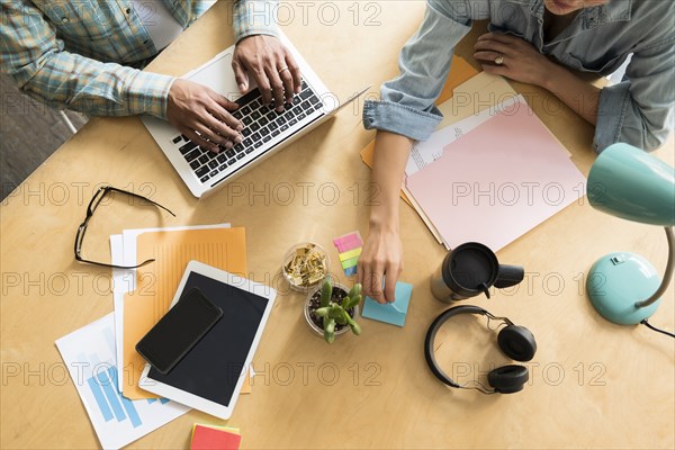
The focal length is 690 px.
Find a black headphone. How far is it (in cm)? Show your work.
Pixel: (507, 343)
Edges: (426, 334), (529, 360)
Size in pixels = sqrt((529 - 426)^2 + (360 - 334)^2) = 106 px
Real size: about 18.6 cm
Depth = focal length * real size / size in pixels = 690 * 18.6 / 106 = 121.1 cm
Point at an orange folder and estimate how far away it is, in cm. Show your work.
Pixel: (168, 282)
Edges: (123, 393), (215, 228)
Size in pixels = sqrt((215 - 123)^2 + (393 - 228)^2) = 189 px
Real size: about 34.4 cm
Depth = focal length * real size / size in pixels = 690 * 34.4 / 189 = 125.6 cm
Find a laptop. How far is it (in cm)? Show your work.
Pixel: (252, 118)
Edges: (169, 159), (369, 87)
Size in pixels = sqrt((369 - 169)^2 + (159 - 87)^2) = 213 px
Real size: about 40.7 cm
Depth = focal length * real size / size in pixels = 690 * 40.7 / 213 = 131.8 cm
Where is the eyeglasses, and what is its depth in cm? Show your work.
Pixel: (90, 213)
Edges: (86, 262), (125, 190)
Size in pixels = sqrt((125 - 86)^2 + (262 - 190)^2) = 82 px
Real size: about 15.2 cm
Depth = focal length * real size / size in pixels = 690 * 15.2 / 82 = 127.9 cm
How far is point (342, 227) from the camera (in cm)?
130.3
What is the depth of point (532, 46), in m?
1.419
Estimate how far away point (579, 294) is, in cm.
129.7
